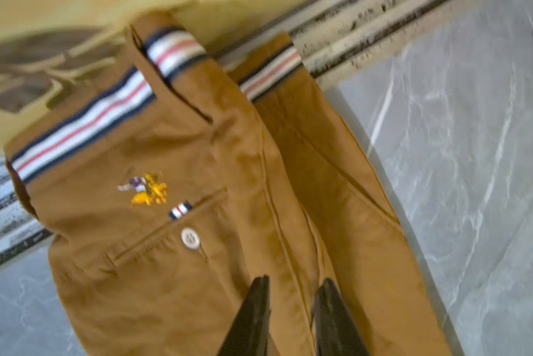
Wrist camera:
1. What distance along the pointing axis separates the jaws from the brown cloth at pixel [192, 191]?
9.1 centimetres.
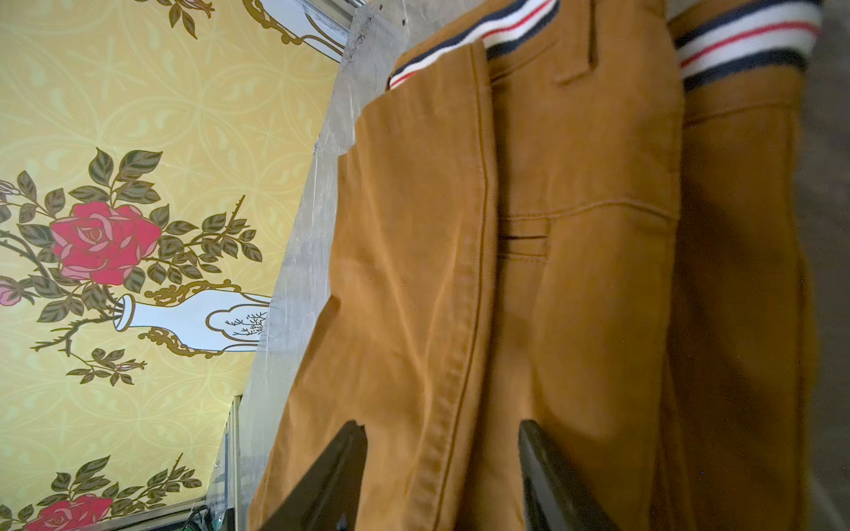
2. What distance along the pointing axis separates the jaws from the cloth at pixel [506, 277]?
4.6 centimetres.
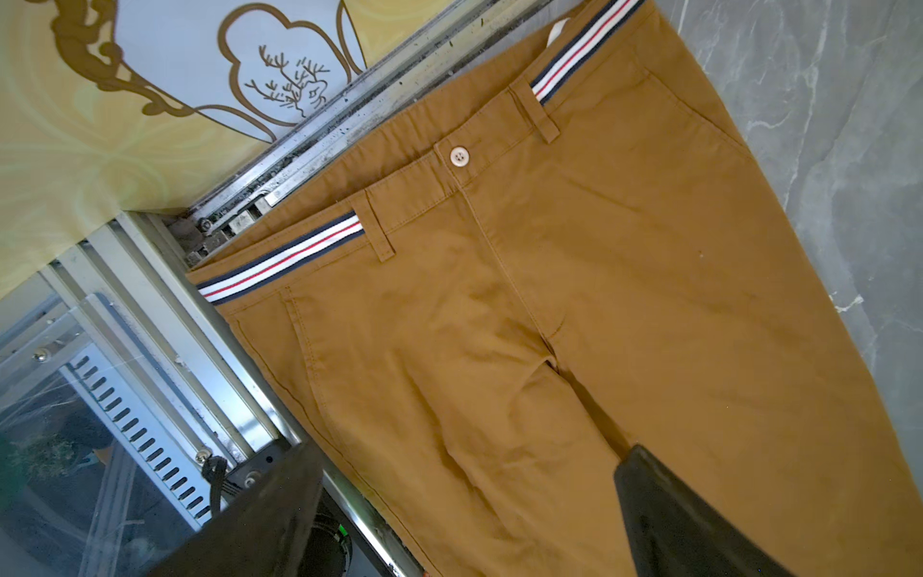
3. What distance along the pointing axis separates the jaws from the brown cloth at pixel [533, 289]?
19.0 centimetres.
